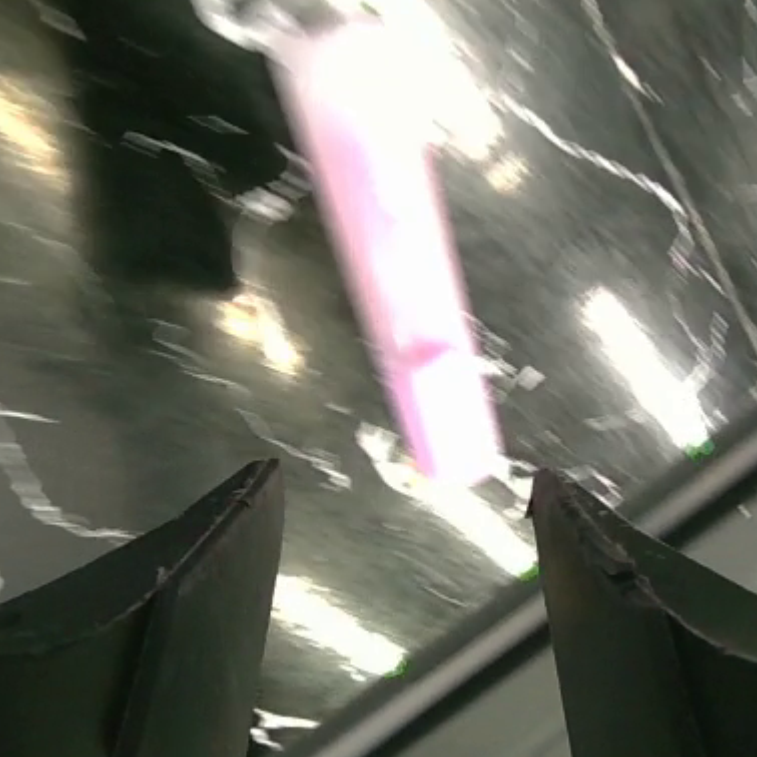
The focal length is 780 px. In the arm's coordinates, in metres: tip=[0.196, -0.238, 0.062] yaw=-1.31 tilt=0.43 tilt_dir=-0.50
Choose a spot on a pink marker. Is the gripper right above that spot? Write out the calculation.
Pink marker: at (351, 97)
Going straight down, the gripper lands at: (347, 344)
Gap right in the picture ≈ 0.000 m
Gap up in the picture ≈ 0.061 m
Picture right, in the arm's axes = (cos(yaw), sin(yaw)) = (cos(-1.31), sin(-1.31)) = (0.258, -0.966)
Picture up, in the arm's axes = (-sin(yaw), cos(yaw)) = (0.966, 0.258)
Move = gap right × picture right + gap up × picture up = 0.000 × (0.258, -0.966) + 0.061 × (0.966, 0.258) = (0.059, 0.016) m
Goal = tip + move = (0.196, -0.238) + (0.059, 0.016) = (0.255, -0.222) m
Distance to move = √(0.059² + 0.016²) = 0.061 m
Lined up (within 0.02 m)? 0.061 ≥ 0.02, so no
